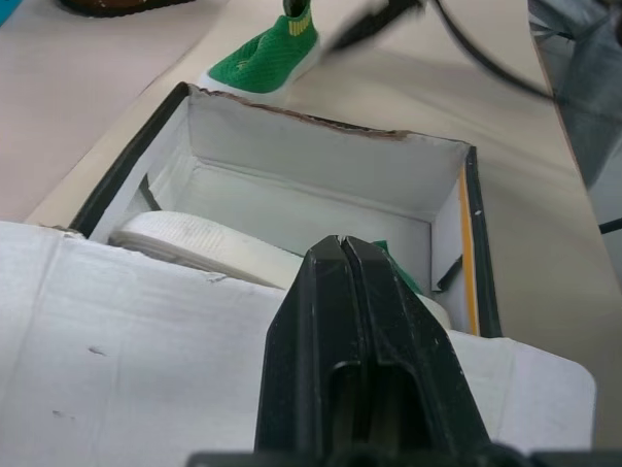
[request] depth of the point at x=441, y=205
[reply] 24.8 cm
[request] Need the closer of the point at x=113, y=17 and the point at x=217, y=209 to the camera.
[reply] The point at x=217, y=209
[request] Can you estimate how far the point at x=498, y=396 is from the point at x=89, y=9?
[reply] 43.3 cm
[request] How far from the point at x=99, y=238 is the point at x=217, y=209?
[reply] 9.3 cm
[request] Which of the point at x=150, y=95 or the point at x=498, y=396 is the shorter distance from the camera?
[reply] The point at x=498, y=396
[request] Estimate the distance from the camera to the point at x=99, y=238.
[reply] 15.7 cm
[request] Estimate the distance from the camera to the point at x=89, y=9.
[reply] 36.0 cm
